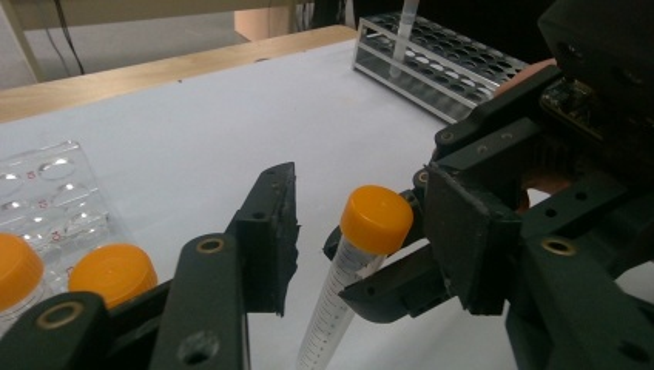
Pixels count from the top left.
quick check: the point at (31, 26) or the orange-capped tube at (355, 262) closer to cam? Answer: the orange-capped tube at (355, 262)
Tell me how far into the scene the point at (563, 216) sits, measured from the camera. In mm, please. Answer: approx. 99 millimeters
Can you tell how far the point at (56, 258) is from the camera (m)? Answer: approx. 0.150 meters
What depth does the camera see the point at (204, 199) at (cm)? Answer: approx. 27.6 centimeters
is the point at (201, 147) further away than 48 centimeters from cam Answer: no
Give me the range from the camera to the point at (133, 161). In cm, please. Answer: approx. 29.5 centimeters
